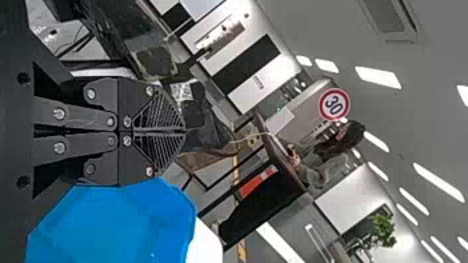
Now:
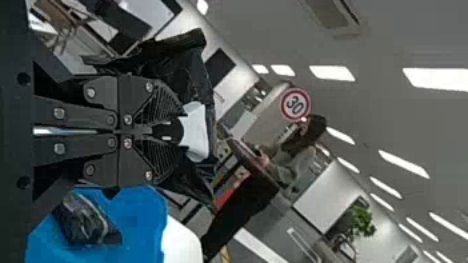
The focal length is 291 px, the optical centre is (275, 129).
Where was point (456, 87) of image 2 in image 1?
out of view
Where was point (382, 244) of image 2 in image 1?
[399, 257]
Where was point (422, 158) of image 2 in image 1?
[460, 180]
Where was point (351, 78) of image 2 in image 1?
[397, 85]
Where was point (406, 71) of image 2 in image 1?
[459, 88]
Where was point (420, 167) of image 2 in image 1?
[457, 190]
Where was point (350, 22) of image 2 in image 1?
[406, 27]
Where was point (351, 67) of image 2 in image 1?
[399, 74]
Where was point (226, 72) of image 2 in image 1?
[269, 60]
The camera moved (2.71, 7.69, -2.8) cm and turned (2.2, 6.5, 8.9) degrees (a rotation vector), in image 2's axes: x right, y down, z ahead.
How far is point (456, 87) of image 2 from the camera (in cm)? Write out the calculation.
In image 1: out of view, so can't triangulate
Depth ≈ 264.3 cm
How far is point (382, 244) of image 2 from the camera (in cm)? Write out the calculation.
In image 1: (399, 257)
Lens distortion: small
With the camera's turn undone = (399, 257) rotated by (-2.2, -6.5, -8.9) degrees = (382, 247)
Disparity in y = 247 − 244 = 3 px, too small to triangulate
Depth ≈ 835.1 cm
